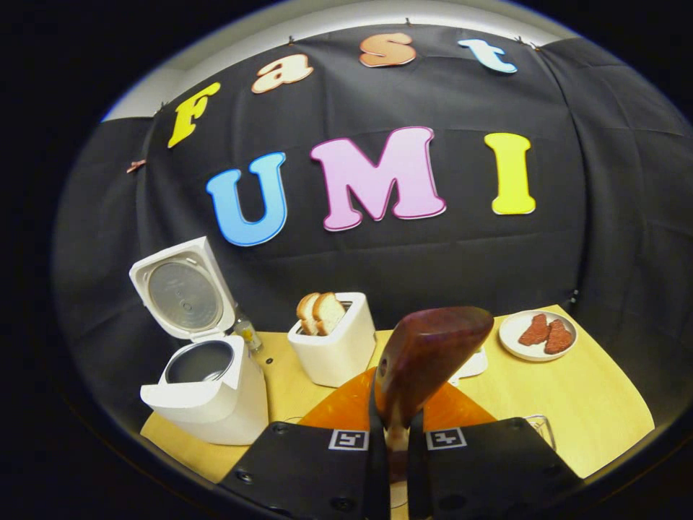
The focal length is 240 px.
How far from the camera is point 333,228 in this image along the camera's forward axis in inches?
27.34

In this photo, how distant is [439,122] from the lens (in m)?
0.548

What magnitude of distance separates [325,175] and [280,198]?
168 millimetres

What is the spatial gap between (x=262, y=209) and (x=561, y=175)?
1.052 m

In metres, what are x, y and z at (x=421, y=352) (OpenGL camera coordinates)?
(0.020, -0.029, -0.057)

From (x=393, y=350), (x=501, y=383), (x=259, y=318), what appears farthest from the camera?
(x=259, y=318)

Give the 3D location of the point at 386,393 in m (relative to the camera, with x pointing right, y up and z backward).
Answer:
(0.012, -0.057, -0.072)

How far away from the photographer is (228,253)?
784 millimetres

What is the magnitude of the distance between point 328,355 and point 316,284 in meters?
0.370

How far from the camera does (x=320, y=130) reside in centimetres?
61.1

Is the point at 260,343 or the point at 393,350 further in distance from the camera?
the point at 260,343

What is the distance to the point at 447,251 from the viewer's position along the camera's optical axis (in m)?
0.649

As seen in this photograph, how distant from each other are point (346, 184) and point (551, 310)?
0.753 m

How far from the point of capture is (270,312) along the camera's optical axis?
32.23 inches

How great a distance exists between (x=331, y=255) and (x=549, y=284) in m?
0.807

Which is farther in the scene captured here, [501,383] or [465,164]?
[465,164]

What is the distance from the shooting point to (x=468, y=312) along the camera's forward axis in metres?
0.065

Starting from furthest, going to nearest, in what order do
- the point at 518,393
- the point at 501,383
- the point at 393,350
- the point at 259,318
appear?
the point at 259,318, the point at 501,383, the point at 518,393, the point at 393,350

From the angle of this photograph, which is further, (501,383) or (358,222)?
(358,222)

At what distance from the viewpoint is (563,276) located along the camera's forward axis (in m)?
0.585

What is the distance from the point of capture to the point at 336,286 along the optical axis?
747 mm

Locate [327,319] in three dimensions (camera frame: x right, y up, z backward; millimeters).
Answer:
(-42, -134, -450)

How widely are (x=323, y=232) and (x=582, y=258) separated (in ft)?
3.233
